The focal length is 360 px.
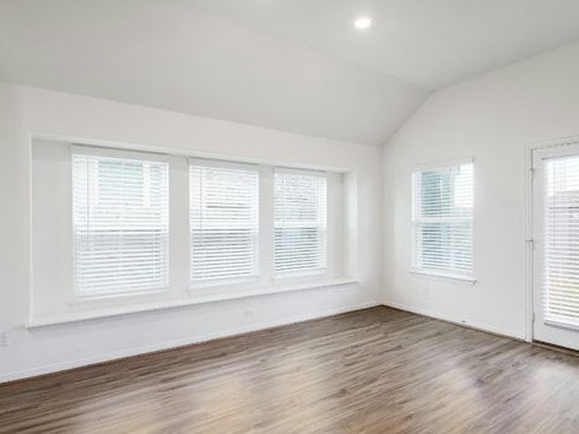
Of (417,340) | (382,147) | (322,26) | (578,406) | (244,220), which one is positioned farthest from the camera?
(382,147)

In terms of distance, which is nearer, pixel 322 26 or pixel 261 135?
pixel 322 26

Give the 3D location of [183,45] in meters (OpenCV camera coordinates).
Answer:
(-0.96, -1.54, 3.33)

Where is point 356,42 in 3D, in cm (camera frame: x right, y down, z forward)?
(67, -173, 363)

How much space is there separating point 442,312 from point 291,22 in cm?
400

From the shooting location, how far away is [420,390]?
9.25ft

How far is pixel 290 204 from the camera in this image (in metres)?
5.21

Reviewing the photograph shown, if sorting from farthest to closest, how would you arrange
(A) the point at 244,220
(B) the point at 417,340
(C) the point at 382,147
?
(C) the point at 382,147 > (A) the point at 244,220 > (B) the point at 417,340

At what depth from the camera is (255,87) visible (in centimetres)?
397

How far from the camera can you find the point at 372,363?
339cm

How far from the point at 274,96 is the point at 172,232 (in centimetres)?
194

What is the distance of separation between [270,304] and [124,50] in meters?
3.14

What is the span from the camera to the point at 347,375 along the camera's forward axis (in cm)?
312

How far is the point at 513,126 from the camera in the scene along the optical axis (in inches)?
162

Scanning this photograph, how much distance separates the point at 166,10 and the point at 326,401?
3.35 metres

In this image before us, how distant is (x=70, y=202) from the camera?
365 centimetres

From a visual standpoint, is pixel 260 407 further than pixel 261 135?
No

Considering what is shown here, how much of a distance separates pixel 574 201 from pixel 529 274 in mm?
886

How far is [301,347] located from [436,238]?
99.7 inches

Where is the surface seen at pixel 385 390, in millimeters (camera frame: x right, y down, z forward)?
(779, 1405, 2829)

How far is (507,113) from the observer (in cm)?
418

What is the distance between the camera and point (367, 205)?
5.65 meters

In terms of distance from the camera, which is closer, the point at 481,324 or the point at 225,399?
the point at 225,399
